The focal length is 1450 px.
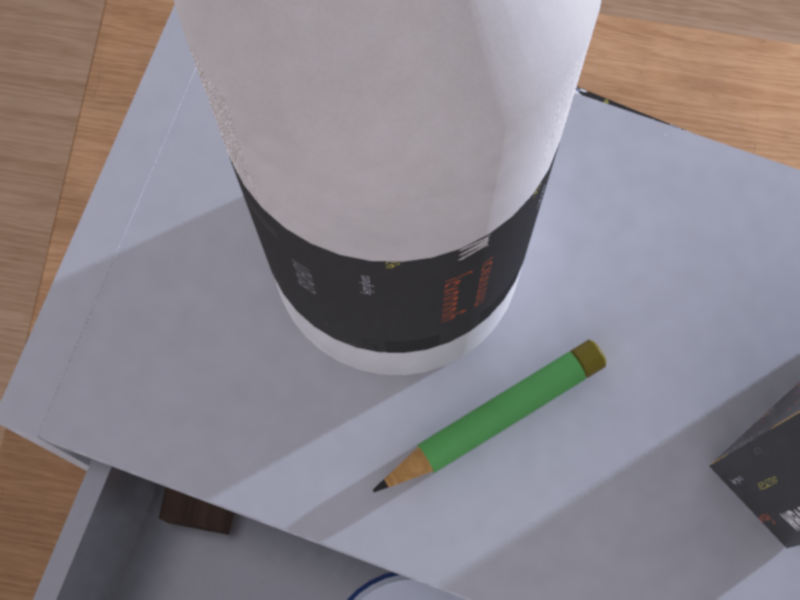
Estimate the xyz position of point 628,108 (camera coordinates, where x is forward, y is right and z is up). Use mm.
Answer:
(1119, 177, 148)

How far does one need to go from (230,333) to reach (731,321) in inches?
6.96

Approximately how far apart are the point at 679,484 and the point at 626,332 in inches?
2.20

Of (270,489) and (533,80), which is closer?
(533,80)

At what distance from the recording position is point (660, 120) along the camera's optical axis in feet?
3.67

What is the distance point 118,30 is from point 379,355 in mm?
753

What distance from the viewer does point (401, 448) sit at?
50.0 centimetres

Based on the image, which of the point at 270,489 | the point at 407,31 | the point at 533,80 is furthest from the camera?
the point at 270,489

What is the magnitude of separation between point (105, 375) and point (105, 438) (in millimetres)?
22

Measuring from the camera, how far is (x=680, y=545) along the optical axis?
1.615 ft

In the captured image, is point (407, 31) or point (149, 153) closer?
point (407, 31)

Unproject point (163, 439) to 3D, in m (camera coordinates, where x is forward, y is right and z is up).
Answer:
(0.502, -0.082, -0.048)

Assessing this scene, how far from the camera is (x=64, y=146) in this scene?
205.7 centimetres

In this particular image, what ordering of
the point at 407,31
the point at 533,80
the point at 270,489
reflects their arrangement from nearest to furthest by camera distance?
the point at 407,31, the point at 533,80, the point at 270,489

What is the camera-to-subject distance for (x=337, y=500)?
0.50 m

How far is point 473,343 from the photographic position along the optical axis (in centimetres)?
49.7

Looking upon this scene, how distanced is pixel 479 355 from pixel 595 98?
65.0 centimetres

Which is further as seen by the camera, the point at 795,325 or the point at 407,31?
the point at 795,325

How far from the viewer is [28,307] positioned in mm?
2003

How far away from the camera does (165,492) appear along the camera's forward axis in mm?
606

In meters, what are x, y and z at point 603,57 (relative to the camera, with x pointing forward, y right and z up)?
(1.147, 0.162, 0.193)

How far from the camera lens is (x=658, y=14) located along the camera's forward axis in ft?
6.88

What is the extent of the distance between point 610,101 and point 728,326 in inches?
24.97
